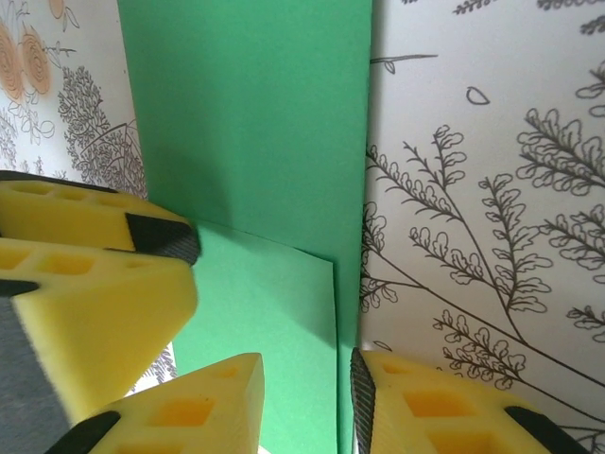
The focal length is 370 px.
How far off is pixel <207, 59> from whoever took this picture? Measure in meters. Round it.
It's roughly 0.10 m from the lens.
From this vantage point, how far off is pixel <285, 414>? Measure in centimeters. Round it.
12 cm or so.
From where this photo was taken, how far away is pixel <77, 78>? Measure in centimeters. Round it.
15 cm.
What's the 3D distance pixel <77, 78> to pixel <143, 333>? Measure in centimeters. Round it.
Just about 12 cm.
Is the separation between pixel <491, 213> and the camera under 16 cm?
yep
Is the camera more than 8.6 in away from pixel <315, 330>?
nope
